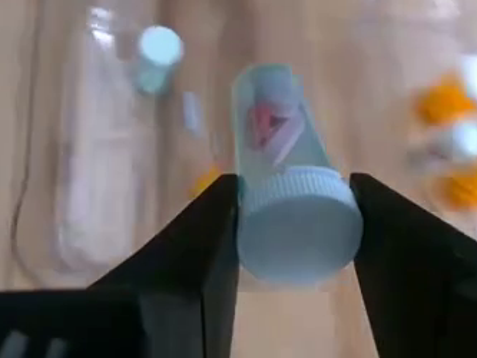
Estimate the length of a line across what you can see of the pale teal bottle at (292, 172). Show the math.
True size ≈ 2.2 cm
Edges: (238, 175), (338, 171)
Apparent size = √((338 - 238)² + (175 - 171)²) = 100 px
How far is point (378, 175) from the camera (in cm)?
39.5
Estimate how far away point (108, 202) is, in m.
0.33
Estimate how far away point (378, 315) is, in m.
0.08
